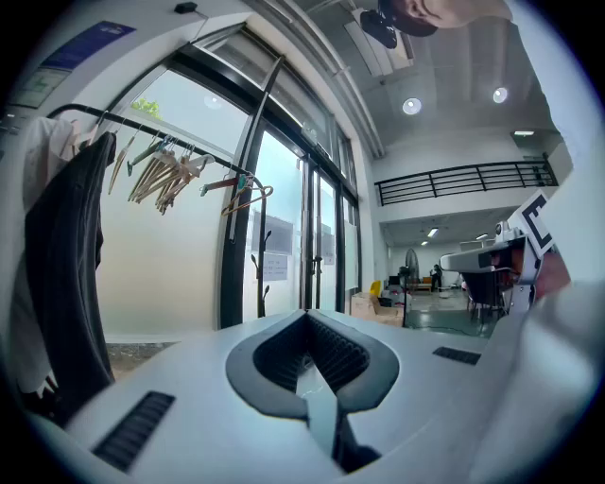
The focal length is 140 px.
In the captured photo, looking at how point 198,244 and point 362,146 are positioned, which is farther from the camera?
point 362,146

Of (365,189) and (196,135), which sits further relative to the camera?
(365,189)

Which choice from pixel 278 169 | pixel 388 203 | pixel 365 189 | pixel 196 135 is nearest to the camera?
pixel 196 135

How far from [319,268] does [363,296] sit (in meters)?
0.920

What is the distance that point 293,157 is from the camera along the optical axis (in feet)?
4.624

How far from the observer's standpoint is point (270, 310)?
40.07 inches

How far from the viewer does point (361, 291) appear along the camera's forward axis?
2592 mm

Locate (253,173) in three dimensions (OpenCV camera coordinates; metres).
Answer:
(-0.383, -0.518, 0.990)

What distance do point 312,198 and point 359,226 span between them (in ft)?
5.614

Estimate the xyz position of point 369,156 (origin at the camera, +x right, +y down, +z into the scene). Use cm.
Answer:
(201.0, -265.1, 383.0)

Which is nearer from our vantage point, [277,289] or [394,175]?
[277,289]

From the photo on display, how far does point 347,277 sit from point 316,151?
6.224ft

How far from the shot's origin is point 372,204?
10.249 feet

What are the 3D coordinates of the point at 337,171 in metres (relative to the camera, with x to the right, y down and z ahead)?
(0.536, -1.122, 2.116)

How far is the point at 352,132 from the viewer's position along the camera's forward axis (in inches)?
122.18

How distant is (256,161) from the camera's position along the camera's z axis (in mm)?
1011

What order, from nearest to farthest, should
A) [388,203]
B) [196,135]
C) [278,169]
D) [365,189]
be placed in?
1. [196,135]
2. [278,169]
3. [365,189]
4. [388,203]

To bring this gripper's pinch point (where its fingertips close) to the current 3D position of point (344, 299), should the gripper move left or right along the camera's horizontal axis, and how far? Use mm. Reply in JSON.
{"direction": "right", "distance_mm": 566}

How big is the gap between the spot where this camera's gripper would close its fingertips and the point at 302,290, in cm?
125.2

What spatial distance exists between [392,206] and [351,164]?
164.0 cm

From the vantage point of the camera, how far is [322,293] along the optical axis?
1.609 meters

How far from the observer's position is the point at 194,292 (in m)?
0.629

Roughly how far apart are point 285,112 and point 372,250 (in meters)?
2.600

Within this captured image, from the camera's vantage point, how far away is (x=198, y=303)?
0.636 meters

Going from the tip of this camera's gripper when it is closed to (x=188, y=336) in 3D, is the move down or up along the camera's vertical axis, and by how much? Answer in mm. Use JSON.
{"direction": "down", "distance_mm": 459}

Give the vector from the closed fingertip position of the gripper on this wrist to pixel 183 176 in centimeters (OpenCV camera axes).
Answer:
(-33.7, -23.3, 19.2)

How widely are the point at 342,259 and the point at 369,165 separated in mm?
3149
